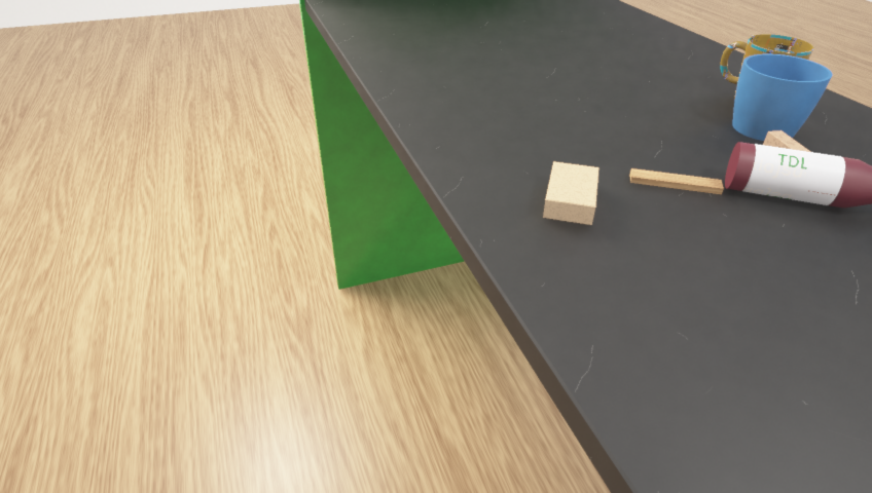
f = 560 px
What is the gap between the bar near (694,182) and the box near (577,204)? 4.1 cm
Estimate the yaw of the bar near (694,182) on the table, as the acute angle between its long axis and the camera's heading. 76°
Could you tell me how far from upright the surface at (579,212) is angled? 0°
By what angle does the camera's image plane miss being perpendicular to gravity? 52°
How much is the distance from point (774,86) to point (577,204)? 31.9 cm
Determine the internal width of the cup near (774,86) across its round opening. 9.1 cm
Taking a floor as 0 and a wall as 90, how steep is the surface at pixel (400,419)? 0°
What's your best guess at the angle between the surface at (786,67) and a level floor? 86°
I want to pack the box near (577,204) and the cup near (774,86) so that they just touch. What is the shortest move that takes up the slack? 24.5 cm
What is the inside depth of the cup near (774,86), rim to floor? 7.7 cm
